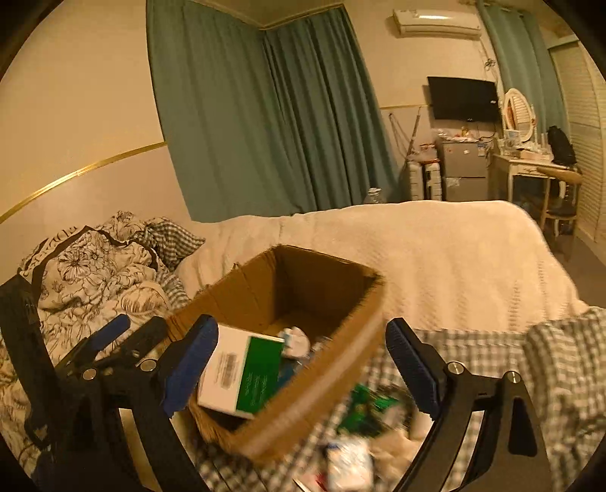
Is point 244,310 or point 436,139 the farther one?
point 436,139

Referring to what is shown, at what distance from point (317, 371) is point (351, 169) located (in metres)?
2.31

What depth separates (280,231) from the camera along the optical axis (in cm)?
73.7

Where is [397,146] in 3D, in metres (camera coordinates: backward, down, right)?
(-1.960, -1.046, 0.920)

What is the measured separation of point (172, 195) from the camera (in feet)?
3.06

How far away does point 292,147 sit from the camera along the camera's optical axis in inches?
86.36

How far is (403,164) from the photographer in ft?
6.60

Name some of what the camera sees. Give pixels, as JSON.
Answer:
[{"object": "checked blanket", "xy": [530, 360]}]

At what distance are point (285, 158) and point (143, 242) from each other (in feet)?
5.31

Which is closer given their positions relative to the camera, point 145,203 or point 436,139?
point 145,203

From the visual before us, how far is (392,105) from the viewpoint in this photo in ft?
5.87

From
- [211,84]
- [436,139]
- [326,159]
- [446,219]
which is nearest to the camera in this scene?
[446,219]

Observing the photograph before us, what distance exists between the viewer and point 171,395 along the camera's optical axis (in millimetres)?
62

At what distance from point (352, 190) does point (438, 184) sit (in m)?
0.94

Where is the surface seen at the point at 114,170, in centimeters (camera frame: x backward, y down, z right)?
(-67.1, -33.7, -75.8)

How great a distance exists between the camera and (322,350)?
0.21 meters

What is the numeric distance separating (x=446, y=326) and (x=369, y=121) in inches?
84.82

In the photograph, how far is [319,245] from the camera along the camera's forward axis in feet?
1.99
